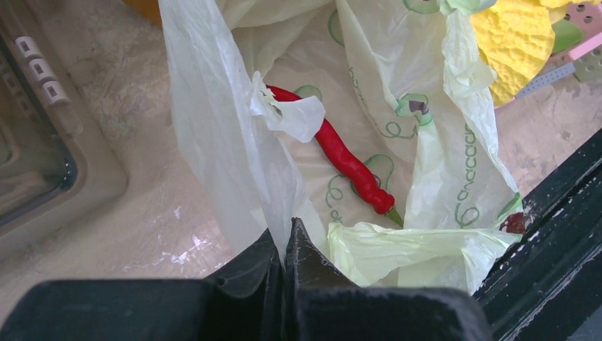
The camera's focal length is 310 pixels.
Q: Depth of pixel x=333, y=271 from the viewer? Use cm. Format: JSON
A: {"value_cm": 8.4}
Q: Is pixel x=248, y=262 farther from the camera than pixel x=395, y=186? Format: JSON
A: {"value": false}
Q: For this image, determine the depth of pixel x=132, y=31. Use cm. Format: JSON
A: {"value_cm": 34.5}
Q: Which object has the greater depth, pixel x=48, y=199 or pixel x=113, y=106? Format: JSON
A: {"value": "pixel x=113, y=106"}
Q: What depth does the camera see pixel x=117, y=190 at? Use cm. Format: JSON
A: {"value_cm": 30.0}
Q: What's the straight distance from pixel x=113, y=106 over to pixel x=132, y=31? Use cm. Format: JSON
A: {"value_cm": 9.0}
